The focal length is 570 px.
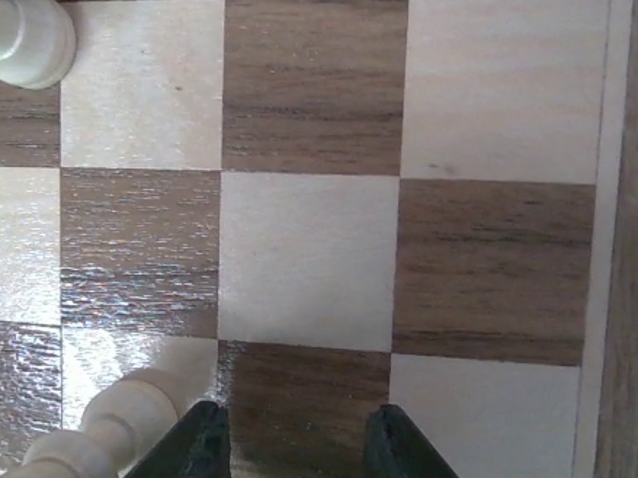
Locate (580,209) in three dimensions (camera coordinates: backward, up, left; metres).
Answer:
(-0.092, 0.005, -0.042)

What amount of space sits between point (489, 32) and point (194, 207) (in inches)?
2.24

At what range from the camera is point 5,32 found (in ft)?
0.285

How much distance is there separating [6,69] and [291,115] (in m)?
0.048

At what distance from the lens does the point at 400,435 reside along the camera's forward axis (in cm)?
7.8

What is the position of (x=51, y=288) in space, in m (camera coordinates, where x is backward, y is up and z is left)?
(-0.104, -0.009, 0.050)

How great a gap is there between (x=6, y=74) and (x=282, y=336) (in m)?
0.065

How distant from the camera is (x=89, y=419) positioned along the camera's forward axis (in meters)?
0.093

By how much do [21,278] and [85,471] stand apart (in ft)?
0.144

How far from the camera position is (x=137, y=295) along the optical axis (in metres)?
0.102

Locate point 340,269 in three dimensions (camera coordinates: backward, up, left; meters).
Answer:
(-0.097, -0.005, -0.004)

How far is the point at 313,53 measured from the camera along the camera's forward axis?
0.310 ft

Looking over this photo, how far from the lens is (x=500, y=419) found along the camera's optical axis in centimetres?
9.7

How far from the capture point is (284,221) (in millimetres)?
98

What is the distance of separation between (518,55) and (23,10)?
0.080 m

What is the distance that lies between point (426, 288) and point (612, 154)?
0.036 metres

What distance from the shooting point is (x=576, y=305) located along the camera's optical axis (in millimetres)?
94

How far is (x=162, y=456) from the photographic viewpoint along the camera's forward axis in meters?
0.068
